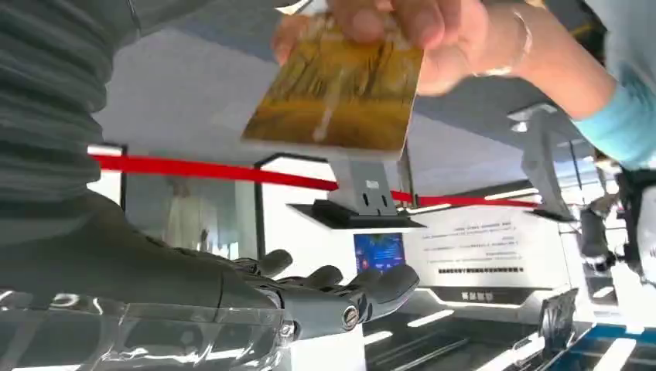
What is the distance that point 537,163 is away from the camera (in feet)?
10.116

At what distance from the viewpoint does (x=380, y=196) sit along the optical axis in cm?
131.4

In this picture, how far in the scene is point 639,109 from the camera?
481 mm

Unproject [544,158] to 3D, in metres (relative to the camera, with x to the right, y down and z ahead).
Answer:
(1.990, -0.270, 3.059)

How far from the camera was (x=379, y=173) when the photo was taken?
1369mm

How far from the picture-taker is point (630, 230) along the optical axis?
142.2cm

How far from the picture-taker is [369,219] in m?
1.211

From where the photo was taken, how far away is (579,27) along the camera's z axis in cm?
194.6

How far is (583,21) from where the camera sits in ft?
6.224

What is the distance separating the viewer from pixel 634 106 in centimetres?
48.0
